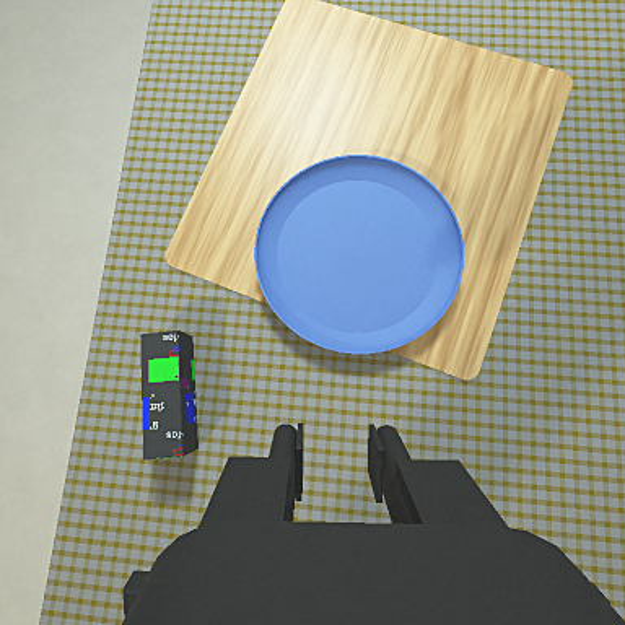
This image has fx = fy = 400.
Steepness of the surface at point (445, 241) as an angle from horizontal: 26°
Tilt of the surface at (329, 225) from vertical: 90°
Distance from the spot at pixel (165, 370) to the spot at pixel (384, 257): 19.1 cm
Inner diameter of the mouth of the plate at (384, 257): 16.3 cm
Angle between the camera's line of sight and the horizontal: 79°
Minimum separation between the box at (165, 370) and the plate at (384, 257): 6.7 cm
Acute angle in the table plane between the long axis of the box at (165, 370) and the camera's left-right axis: 84°
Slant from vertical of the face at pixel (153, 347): 90°
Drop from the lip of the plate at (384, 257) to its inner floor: 1.1 cm
